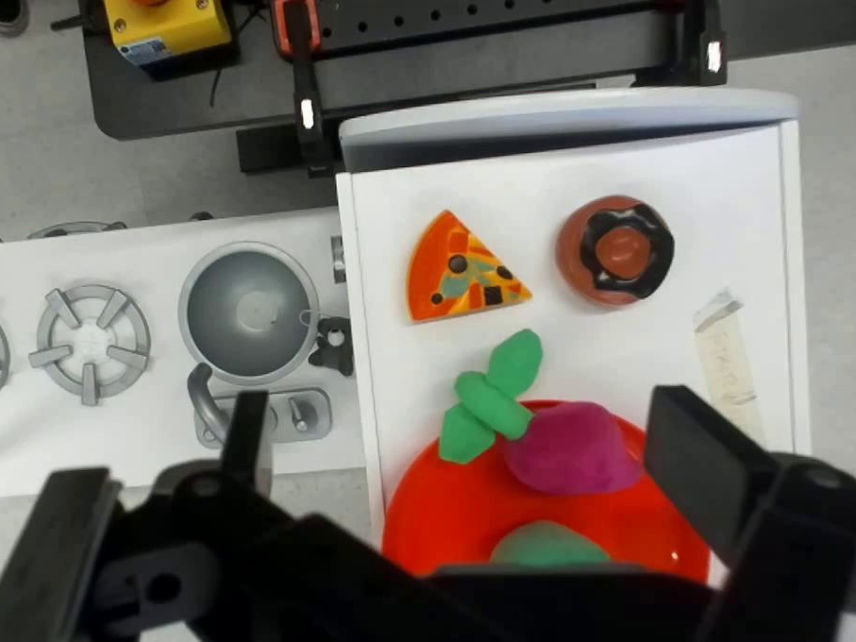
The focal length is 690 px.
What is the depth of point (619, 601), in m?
0.090
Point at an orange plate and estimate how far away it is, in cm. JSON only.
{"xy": [437, 520], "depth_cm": 40.9}
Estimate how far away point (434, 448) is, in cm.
39.9
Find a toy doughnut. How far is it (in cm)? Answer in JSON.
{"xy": [612, 252], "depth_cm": 37.2}
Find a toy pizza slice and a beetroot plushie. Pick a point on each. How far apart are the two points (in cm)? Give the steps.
Toy pizza slice: at (461, 275), depth ≈ 39.1 cm
Beetroot plushie: at (574, 450), depth ≈ 36.6 cm
Difference across the image ≈ 11.0 cm
Depth difference = 39.1 - 36.6 = 2.5 cm
Straight-line distance = √(difference across the image² + depth difference²) = √(11.0² + 2.5²) = 11.3 cm
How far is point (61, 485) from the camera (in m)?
0.111
